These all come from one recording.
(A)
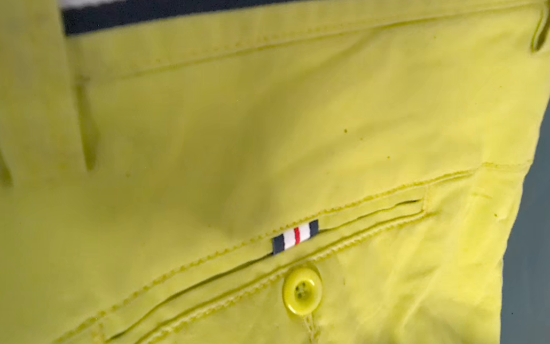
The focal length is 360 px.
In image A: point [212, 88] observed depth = 102 mm
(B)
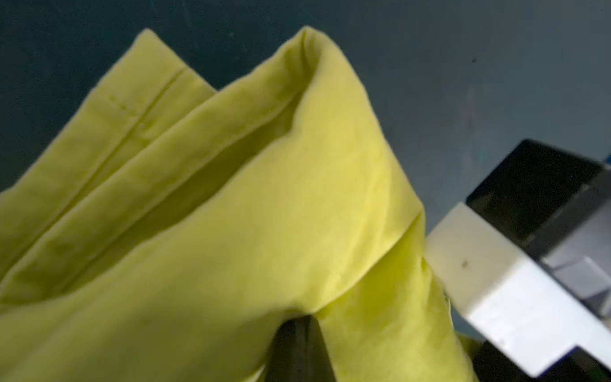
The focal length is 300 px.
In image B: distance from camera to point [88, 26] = 92 mm
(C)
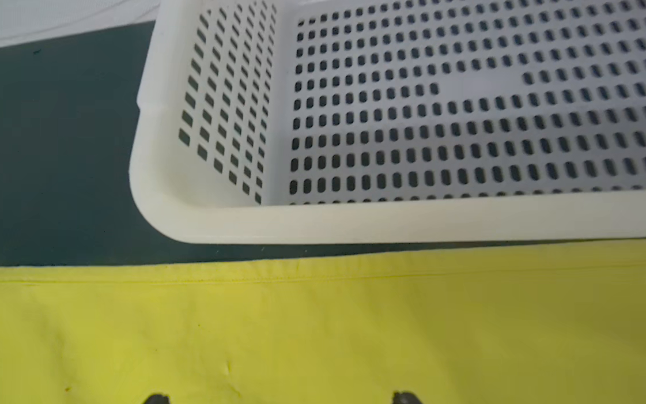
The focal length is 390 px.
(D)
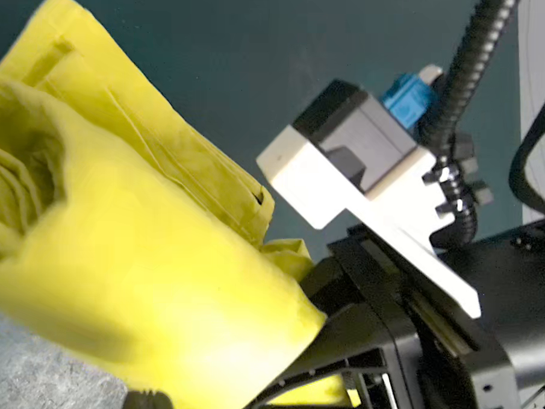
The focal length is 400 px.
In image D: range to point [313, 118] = 143 mm
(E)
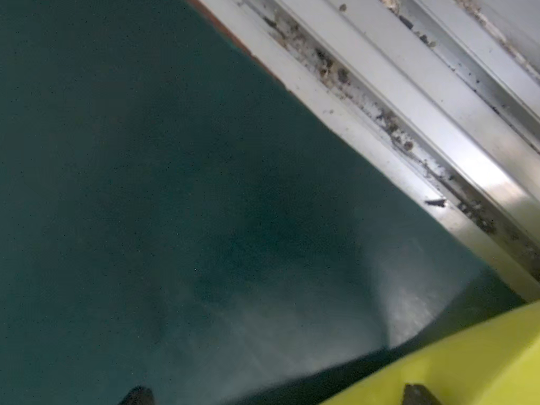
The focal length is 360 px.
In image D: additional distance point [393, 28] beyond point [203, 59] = 153 mm
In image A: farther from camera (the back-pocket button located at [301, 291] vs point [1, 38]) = The back-pocket button located at [301, 291]
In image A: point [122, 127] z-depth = 93 mm
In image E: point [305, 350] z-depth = 113 mm
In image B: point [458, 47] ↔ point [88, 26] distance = 195 mm
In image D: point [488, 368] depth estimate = 154 mm
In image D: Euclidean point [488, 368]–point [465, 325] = 13 mm
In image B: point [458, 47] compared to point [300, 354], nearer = Point [300, 354]
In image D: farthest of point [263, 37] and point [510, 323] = Point [263, 37]
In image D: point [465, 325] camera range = 163 mm
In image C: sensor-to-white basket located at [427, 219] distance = 142 mm
